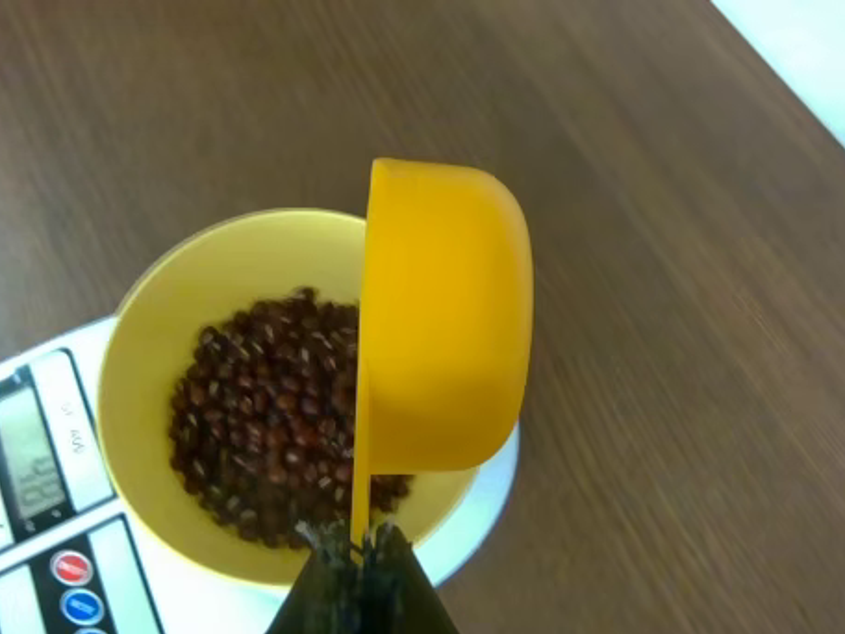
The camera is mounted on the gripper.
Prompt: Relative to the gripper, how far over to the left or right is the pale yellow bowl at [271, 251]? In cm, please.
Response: 3.6 cm left

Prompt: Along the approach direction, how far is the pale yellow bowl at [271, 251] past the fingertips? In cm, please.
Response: 13.4 cm

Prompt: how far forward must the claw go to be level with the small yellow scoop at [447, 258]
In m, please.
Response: 0.027 m

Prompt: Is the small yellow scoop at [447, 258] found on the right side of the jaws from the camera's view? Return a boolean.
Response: true

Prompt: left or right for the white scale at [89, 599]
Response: left

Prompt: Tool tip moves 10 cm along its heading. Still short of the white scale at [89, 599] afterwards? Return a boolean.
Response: false

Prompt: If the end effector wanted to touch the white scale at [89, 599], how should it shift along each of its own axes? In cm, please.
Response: 10.1 cm left / 10.4 cm down / 8.2 cm forward

